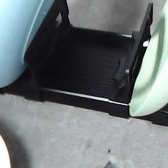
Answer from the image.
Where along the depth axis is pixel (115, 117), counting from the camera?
38.1 cm
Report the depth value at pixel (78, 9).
50.8 cm
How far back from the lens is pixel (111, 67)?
42.2 cm
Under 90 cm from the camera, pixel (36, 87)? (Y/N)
Y
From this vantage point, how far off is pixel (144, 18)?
37.1 cm
